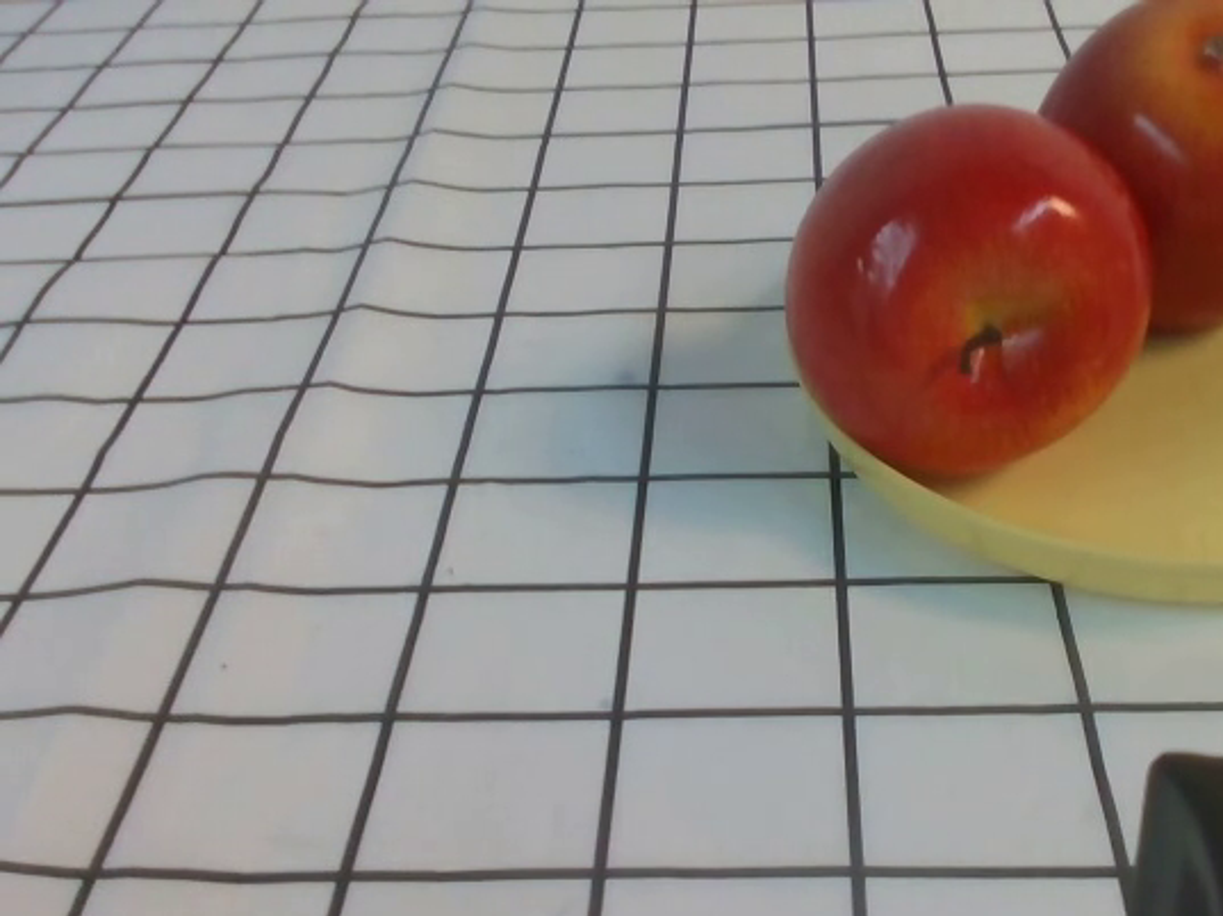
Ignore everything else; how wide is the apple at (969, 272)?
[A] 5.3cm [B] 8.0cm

B

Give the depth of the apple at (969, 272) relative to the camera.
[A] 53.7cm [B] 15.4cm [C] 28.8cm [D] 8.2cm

C

